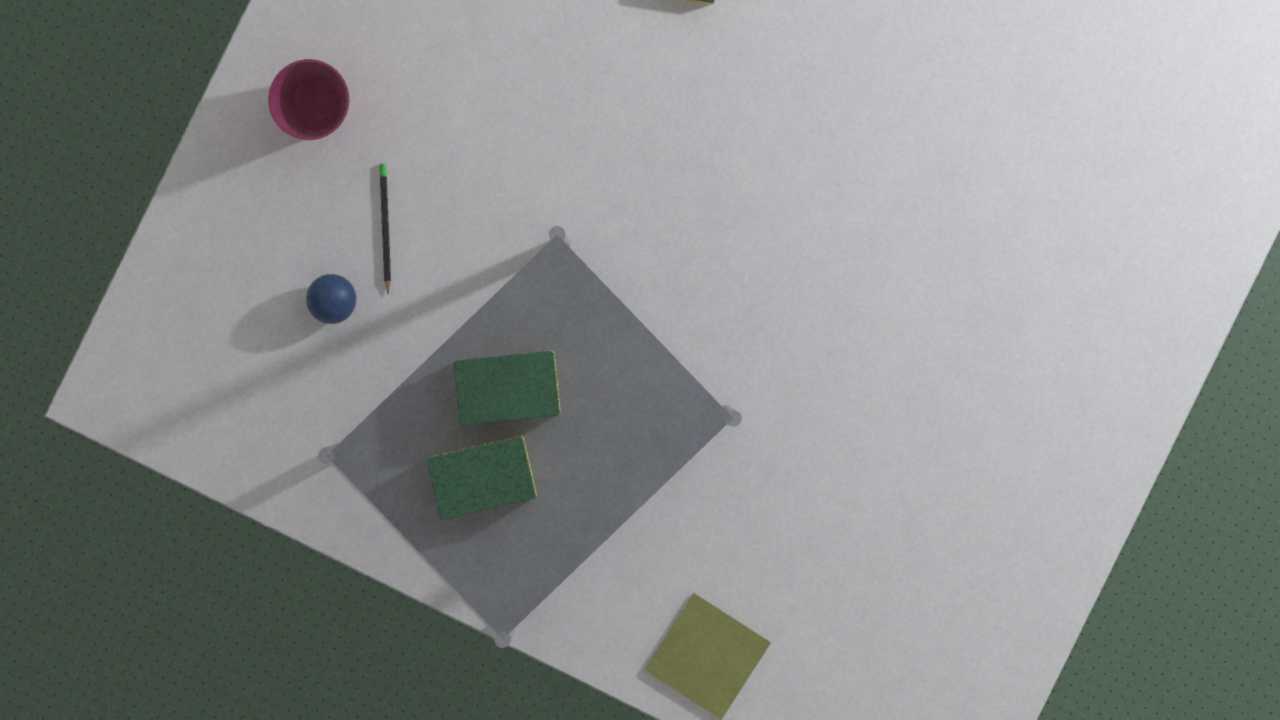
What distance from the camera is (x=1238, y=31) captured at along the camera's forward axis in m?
3.841

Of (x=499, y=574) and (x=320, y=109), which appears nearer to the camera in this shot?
(x=499, y=574)

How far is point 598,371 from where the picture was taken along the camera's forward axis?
355.3 cm

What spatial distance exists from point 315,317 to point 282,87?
260 millimetres

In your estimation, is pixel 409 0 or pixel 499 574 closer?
pixel 499 574

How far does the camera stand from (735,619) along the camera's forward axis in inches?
151.20

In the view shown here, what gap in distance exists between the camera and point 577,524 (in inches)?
139.90

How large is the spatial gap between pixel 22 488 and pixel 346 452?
1.260 m

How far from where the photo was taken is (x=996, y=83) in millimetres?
3841

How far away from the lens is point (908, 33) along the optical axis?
384.1cm

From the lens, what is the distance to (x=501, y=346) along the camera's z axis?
11.655 ft

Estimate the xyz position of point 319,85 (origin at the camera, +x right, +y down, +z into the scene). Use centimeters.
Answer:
(-36.2, -31.0, 383.7)

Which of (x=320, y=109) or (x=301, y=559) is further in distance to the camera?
(x=301, y=559)

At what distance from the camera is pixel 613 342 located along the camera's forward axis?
355.2cm

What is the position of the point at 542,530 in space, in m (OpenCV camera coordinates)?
(-0.102, 0.179, 3.553)

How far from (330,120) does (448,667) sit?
3.615 feet

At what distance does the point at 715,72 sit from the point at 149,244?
0.670 metres
